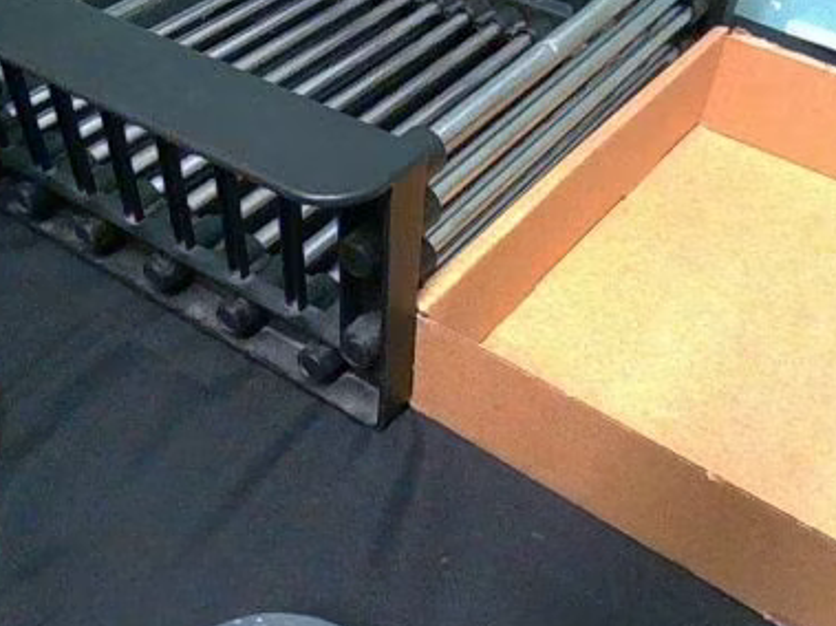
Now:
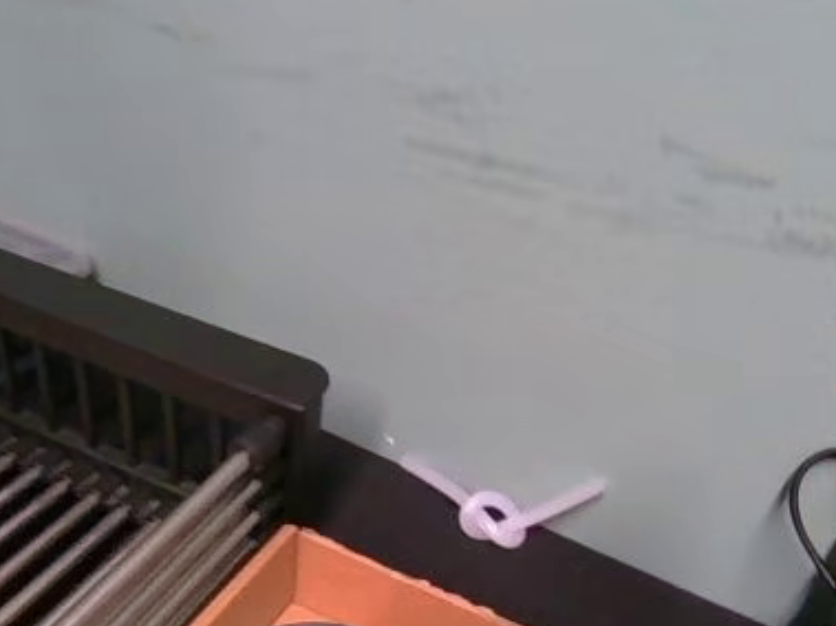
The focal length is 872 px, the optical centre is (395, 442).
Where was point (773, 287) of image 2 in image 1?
out of view
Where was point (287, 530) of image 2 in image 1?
[716, 32]
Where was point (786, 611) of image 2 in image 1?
out of view
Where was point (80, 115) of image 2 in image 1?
out of view
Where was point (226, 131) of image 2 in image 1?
out of view
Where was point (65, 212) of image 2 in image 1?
out of view
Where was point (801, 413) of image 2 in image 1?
out of view
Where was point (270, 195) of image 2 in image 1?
out of view
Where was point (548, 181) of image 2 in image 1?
out of view
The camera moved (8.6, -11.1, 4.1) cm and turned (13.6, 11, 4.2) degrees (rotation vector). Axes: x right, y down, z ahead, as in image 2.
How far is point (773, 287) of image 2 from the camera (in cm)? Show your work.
Same point in image 1: out of view, so can't triangulate
Estimated depth: about 29.6 cm
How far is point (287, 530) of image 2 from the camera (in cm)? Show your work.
Same point in image 1: (716, 32)
Lens distortion: small
Corrected for the turn = (716, 32) rotated by (-13.6, -11, -4.2) degrees = (499, 262)
Shift in y = 262 - 530 = -268 px
Pixels from centre = 262 - 442 = -180 px
Depth = (focal length * move down - pixels from centre * move ahead) / shift = (872 * (-11.1) - (-180) * 4.1) / (-268) = (-9679.2 - (-738)) / (-268) = -8941.2 / (-268) = 33.4 cm
